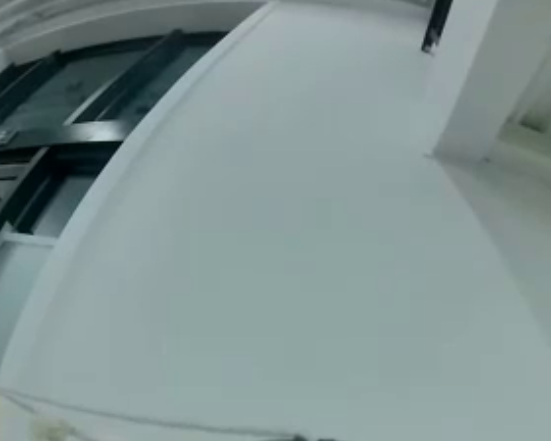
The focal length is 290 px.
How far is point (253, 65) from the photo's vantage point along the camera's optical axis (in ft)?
5.266

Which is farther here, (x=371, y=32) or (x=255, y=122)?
(x=371, y=32)

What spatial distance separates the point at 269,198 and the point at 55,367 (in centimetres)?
75.1

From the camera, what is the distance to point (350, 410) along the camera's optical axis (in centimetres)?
52.3

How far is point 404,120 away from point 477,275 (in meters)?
0.789

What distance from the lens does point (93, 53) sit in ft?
10.994

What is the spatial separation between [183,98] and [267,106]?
1.328 ft

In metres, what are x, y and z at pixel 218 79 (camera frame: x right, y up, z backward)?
(-0.292, 0.715, -1.501)

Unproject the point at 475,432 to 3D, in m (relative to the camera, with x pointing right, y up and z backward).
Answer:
(0.446, -0.459, -0.457)

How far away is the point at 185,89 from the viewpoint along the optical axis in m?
1.433

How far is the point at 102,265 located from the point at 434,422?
95.0cm

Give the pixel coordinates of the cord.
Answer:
(142,424)

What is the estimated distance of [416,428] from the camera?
0.482 m

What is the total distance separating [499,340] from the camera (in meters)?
0.596

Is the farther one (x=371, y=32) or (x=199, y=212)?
(x=371, y=32)

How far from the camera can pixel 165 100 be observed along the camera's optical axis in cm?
136.1

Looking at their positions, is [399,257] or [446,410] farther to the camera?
[399,257]

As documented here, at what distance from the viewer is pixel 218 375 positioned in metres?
0.591
